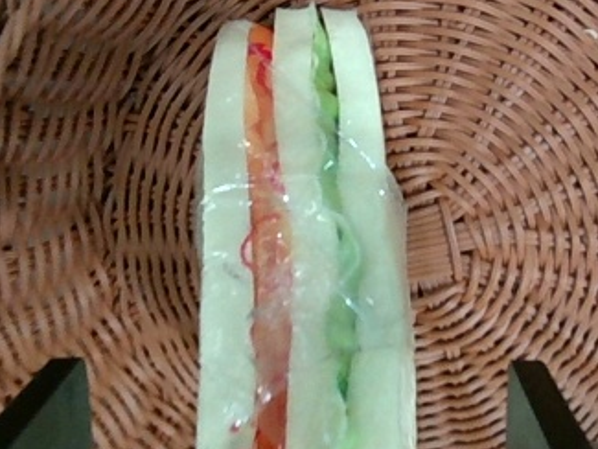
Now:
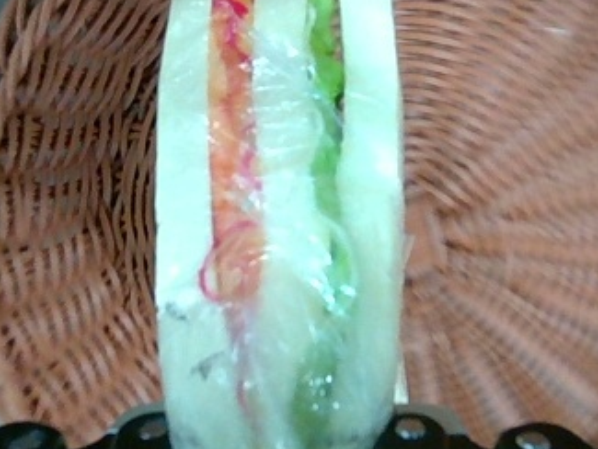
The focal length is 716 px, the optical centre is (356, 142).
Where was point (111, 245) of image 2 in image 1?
[100, 244]
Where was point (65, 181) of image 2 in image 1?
[53, 174]
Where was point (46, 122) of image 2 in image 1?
[36, 110]
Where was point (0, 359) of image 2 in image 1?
out of view
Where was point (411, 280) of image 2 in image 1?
[424, 291]
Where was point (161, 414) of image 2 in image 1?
on the gripper
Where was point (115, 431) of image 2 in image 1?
on the gripper
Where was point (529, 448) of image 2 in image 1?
on the gripper
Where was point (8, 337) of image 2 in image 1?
out of view
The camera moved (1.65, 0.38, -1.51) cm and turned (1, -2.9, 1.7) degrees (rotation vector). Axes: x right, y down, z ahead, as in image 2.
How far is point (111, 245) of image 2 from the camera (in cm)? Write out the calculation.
Same point in image 1: (100, 244)
Lens distortion: small
With the camera's turn undone = (100, 244) rotated by (-1, 2.9, -1.7) degrees = (143, 262)
Parallax in x = 143 - 111 = 32 px
Pixels from centre = 143 - 356 = -213 px
Depth = (focal length · move right - pixels from centre · move ahead) / parallax = (716 · 1.65 - (-213) · (-1.51)) / 32 = (1181.4 - 321.63) / 32 = 859.77 / 32 = 26.9 cm
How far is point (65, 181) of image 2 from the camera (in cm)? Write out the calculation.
Same point in image 1: (53, 174)
Lens distortion: small
With the camera's turn undone = (53, 174) rotated by (-1, 2.9, -1.7) degrees = (96, 194)
Parallax in x = 96 - 65 = 31 px
Pixels from centre = 96 - 356 = -260 px
Depth = (focal length · move right - pixels from centre · move ahead) / parallax = (716 · 1.65 - (-260) · (-1.51)) / 31 = (1181.4 - 392.6) / 31 = 788.8 / 31 = 25.4 cm
